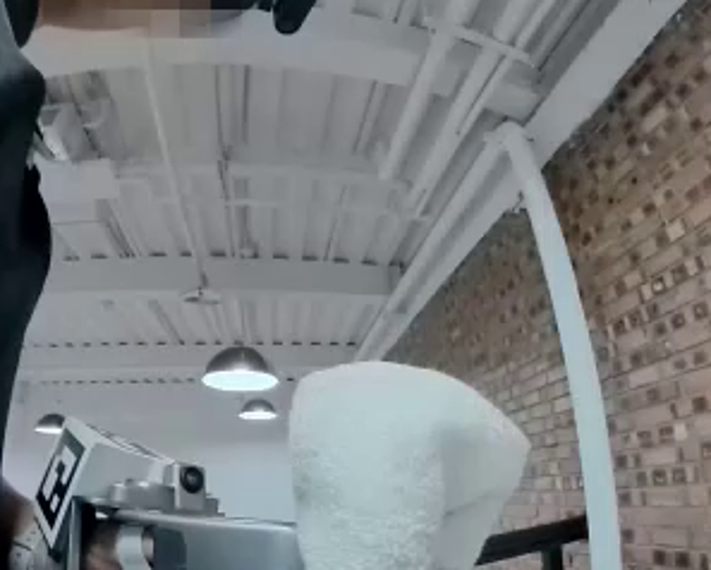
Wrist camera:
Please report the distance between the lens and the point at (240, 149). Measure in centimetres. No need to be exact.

About 204cm.

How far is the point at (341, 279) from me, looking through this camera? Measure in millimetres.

About 3054mm.

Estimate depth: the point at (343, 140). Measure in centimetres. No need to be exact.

About 211cm.

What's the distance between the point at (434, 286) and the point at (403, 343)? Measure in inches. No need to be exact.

About 30in.

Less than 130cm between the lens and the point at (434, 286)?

No.

